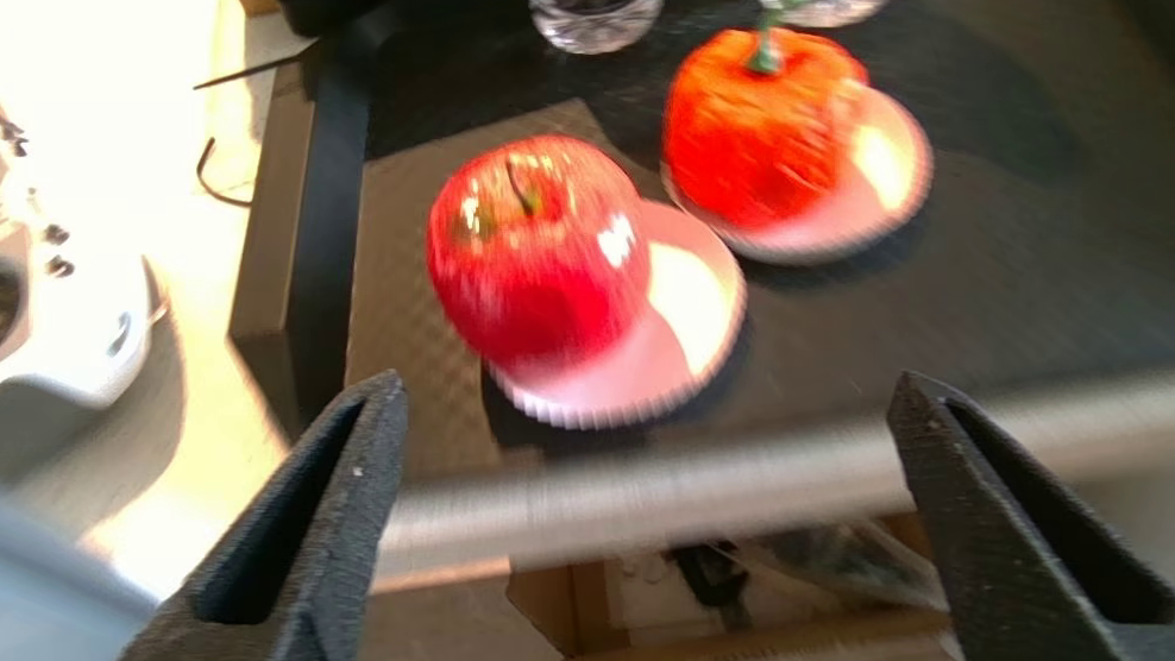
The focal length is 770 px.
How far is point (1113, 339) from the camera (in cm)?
28.3
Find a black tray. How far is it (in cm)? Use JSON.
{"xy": [1122, 244], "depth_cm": 30.4}
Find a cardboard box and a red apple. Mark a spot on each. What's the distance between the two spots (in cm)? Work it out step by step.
Cardboard box: pixel (624, 642), depth ~ 92.9 cm
Red apple: pixel (534, 222), depth ~ 24.6 cm
Difference in the image plane ~ 34.7 cm
Depth difference = 92.9 - 24.6 = 68.3 cm
Distance = sqrt(difference in the image plane**2 + depth difference**2) = sqrt(34.7**2 + 68.3**2) = 76.6 cm
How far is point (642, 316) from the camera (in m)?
0.297
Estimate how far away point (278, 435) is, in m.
0.315
